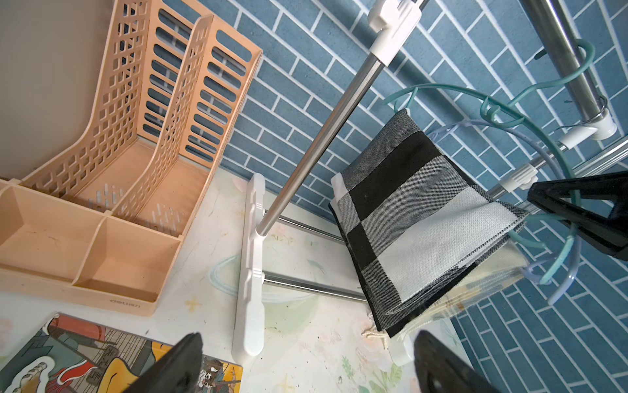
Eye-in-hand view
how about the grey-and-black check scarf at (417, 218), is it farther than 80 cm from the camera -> no
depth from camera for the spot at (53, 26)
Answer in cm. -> 22.9 cm
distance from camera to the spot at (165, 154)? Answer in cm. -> 37.9 cm
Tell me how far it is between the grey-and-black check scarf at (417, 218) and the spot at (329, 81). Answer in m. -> 0.312 m
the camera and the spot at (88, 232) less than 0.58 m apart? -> yes
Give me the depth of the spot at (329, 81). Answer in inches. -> 18.1 in
